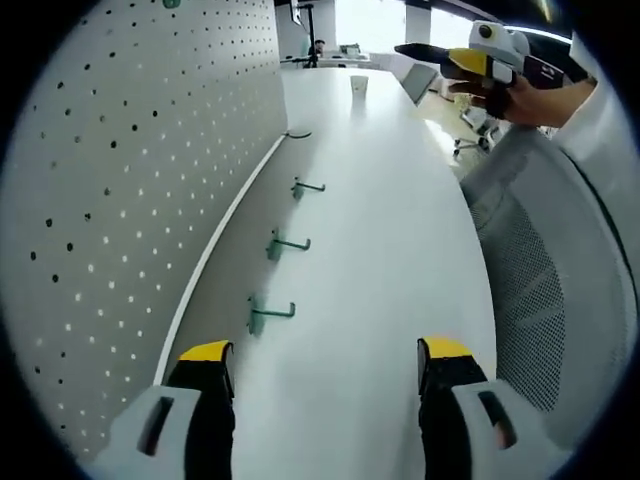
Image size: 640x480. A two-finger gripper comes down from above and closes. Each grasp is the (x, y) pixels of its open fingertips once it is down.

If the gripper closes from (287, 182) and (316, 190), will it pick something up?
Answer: No

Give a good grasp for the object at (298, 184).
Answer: [[294, 174], [307, 202]]

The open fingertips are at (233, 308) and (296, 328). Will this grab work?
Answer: Yes

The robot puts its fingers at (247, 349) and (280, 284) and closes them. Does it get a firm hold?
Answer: No

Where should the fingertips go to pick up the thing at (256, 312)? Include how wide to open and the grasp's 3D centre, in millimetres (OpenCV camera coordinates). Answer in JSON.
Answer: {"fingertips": [[232, 307], [300, 324]], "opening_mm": 74, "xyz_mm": [-57, 70, 191]}

